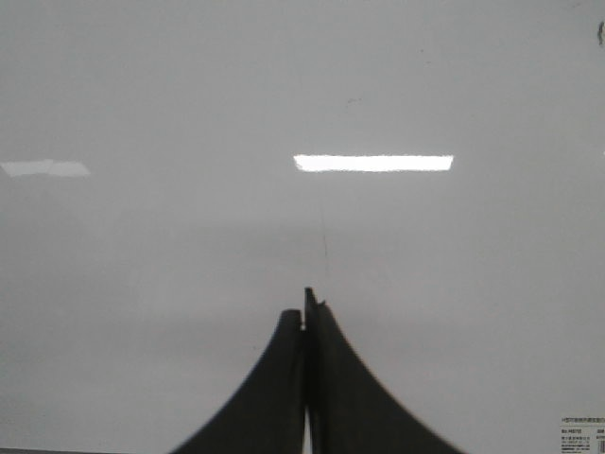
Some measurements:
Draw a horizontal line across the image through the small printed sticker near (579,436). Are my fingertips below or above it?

above

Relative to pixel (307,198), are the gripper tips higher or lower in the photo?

lower

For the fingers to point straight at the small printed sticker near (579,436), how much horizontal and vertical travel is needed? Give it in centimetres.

18.5 cm to the right / 18.0 cm down

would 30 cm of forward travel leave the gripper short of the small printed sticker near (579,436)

no

